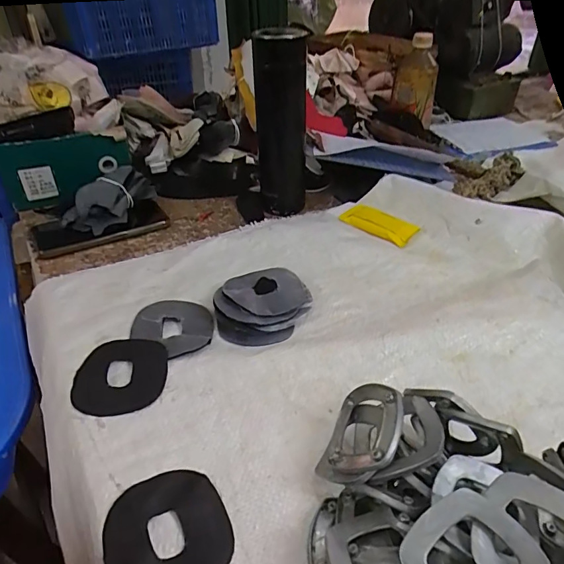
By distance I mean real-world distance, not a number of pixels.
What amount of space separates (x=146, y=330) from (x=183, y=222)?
0.740 feet

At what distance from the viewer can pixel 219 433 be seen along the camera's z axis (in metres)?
0.34

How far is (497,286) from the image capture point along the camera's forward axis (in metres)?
0.48

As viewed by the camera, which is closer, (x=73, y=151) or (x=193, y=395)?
(x=193, y=395)

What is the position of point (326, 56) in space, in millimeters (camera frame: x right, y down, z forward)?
(88, -452, 881)

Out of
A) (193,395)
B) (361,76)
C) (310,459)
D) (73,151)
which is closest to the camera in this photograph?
(310,459)

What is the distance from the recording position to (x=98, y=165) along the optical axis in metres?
0.64

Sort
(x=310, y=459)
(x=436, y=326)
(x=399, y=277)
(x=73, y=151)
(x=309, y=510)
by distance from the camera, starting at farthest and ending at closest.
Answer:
(x=73, y=151)
(x=399, y=277)
(x=436, y=326)
(x=310, y=459)
(x=309, y=510)

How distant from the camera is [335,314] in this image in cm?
45.6

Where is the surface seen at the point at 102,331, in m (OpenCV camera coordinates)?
(-0.173, 0.048, 0.423)

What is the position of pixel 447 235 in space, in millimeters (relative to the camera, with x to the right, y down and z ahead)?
(213, -59, 566)

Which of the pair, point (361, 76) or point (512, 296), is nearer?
point (512, 296)

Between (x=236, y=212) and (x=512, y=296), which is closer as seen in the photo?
(x=512, y=296)

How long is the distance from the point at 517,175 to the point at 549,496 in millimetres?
574

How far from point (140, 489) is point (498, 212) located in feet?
1.66

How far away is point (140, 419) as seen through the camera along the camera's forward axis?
13.74 inches

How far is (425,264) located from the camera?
1.754ft

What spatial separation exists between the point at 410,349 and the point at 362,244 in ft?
0.62

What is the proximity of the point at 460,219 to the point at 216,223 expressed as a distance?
12.72 inches

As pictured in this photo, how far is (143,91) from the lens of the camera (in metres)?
0.73

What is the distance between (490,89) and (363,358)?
80.1 centimetres

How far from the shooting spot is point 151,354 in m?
0.40

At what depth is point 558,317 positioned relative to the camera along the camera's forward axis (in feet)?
1.41
